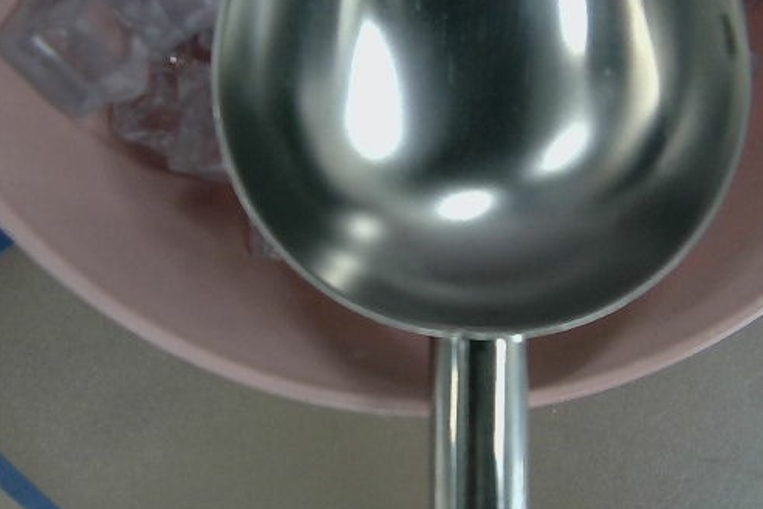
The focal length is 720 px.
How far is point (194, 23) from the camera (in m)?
0.14
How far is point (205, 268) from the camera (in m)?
0.15
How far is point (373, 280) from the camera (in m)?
0.13
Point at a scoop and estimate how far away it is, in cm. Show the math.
Pixel: (480, 119)
Edge pixels: (251, 216), (709, 216)
Apparent size = 709 − 251 = 458 px
Actual size ≈ 8.8 cm
Depth = focal length × actual size ÷ apparent size = 720 × 8.8 ÷ 458 = 13.8 cm
